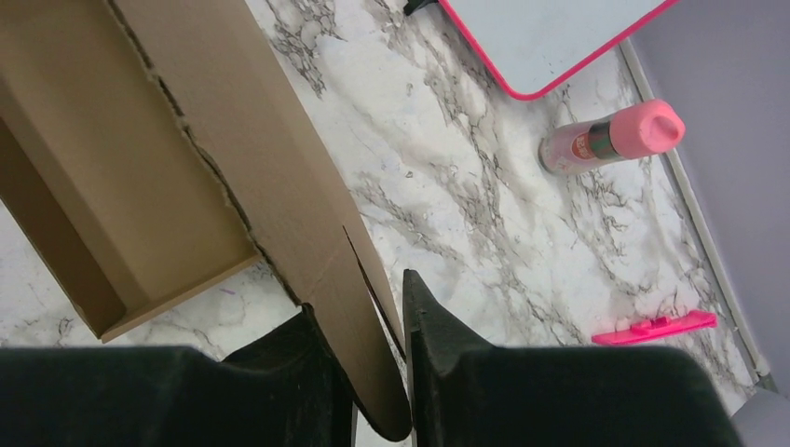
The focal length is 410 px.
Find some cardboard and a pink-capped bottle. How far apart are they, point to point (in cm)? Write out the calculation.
Cardboard: at (171, 179), depth ≈ 31.3 cm
Pink-capped bottle: at (643, 129), depth ≈ 30.0 cm
Difference across the image ≈ 36.2 cm
Depth difference = 31.3 − 30.0 = 1.3 cm
Distance = √(difference across the image² + depth difference²) = √(36.2² + 1.3²) = 36.2 cm
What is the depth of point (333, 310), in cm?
7.6
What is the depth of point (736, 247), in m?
0.483
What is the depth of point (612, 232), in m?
0.445
